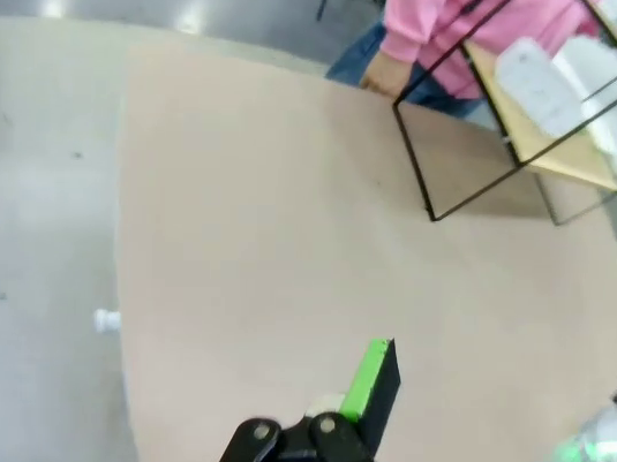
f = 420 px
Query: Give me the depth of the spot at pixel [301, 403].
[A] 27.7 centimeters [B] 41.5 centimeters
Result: [B]
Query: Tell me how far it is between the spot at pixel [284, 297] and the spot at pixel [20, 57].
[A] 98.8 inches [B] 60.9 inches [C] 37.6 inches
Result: [B]
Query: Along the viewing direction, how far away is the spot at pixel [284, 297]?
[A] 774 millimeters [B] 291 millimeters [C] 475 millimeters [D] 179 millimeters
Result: [C]
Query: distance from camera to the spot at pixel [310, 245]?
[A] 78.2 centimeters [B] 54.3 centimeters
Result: [B]
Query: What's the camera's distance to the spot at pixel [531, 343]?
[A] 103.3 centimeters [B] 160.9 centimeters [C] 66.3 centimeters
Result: [C]
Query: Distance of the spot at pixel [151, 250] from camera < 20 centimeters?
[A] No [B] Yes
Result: [A]
